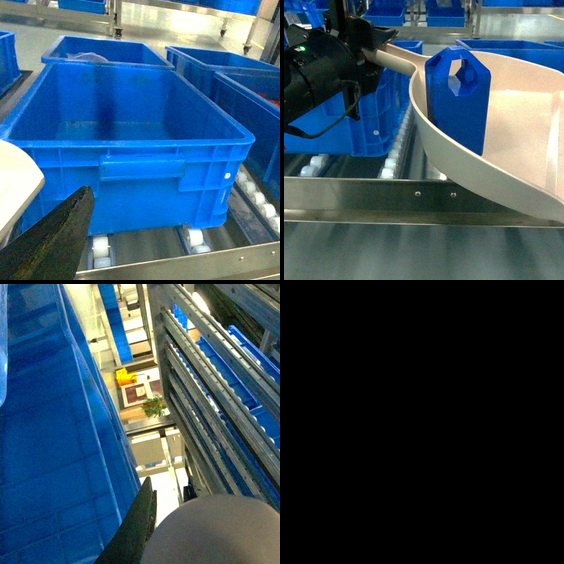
[request] Determine the distance from point x=155, y=155 to the large blue crate at pixel x=131, y=129.
[reply] ~402 millimeters.
[request] Determine the distance from point x=257, y=202 to point x=59, y=152.
[reply] ~402 millimeters.
[request] Determine the distance from point x=3, y=202 to point x=276, y=104.
[reply] ~743 millimeters.
[request] Determine the distance from point x=253, y=184 to point x=31, y=153.
[reply] ~446 millimeters.
